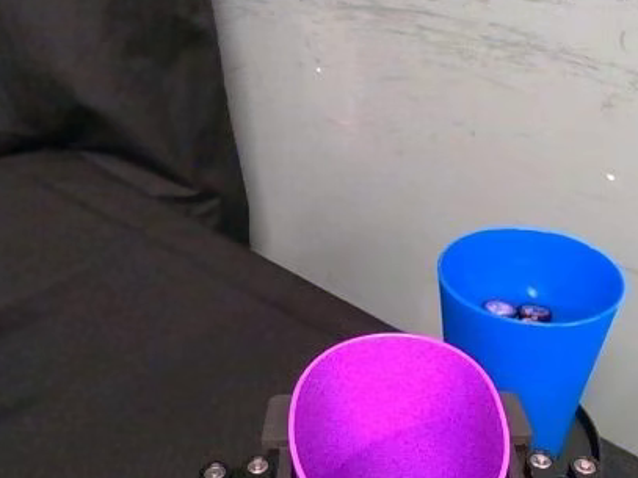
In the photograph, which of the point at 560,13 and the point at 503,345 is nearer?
the point at 503,345

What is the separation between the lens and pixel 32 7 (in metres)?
0.672

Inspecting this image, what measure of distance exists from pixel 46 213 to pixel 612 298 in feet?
1.899

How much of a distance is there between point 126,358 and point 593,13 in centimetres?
47.9

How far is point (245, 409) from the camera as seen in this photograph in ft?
1.315

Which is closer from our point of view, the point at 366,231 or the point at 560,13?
the point at 560,13

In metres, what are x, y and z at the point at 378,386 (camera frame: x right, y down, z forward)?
(0.016, 0.039, 0.165)

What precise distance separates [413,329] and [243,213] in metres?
0.322

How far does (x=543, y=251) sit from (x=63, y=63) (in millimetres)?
637

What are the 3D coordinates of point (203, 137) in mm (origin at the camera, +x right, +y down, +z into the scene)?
(-158, -140, 853)

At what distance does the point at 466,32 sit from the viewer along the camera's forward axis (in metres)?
0.628

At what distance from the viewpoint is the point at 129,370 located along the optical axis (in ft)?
1.437

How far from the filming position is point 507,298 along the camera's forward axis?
24.7 centimetres

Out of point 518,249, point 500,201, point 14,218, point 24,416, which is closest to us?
point 518,249

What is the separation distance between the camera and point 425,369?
6.39 inches

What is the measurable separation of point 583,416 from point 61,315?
393 mm

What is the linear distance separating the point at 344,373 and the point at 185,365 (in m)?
0.298

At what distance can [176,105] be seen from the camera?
0.810m

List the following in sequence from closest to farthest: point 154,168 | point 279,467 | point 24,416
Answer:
point 279,467
point 24,416
point 154,168

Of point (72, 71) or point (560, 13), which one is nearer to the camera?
point (560, 13)

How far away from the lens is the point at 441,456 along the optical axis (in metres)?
0.164

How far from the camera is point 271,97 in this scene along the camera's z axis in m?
0.918

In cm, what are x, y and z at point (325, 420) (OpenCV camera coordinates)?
(0.2, 4.7, 16.3)
